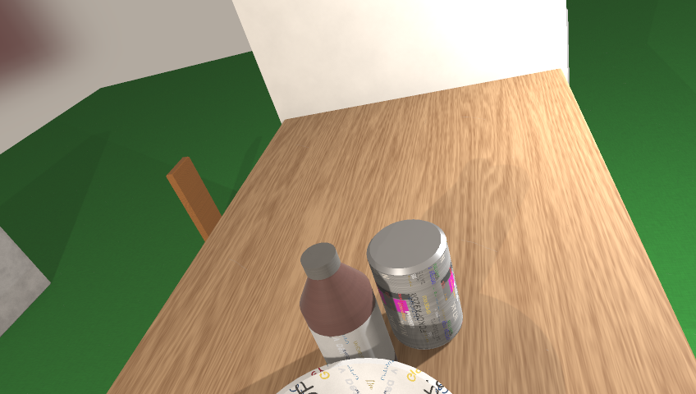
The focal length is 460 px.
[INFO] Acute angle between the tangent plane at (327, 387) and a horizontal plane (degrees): 59°
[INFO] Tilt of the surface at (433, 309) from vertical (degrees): 0°
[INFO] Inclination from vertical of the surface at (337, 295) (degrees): 32°
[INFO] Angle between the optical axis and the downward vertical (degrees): 58°
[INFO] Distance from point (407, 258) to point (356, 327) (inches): 3 in
